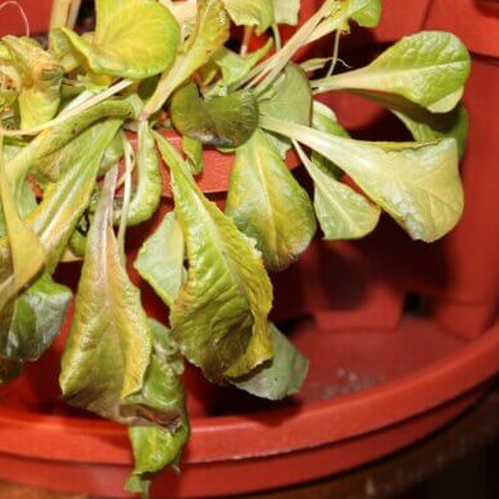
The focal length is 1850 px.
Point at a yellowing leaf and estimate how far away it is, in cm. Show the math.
Position in the image: (104, 324)
Edges: (107, 417), (112, 168)
Size in pixels = sqrt((112 - 107)^2 + (417 - 168)^2) = 249 px
Real size: about 8.1 cm
Depth = focal length * real size / size in pixels = 1850 * 8.1 / 249 = 60.2 cm
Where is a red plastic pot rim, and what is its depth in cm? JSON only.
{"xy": [205, 432], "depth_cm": 67.5}
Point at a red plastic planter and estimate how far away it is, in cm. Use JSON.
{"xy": [225, 422], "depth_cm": 67.9}
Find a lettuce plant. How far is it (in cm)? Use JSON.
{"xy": [107, 164], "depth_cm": 61.2}
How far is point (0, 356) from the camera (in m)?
0.589
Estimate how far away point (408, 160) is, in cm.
62.0
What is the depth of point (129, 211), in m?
0.604
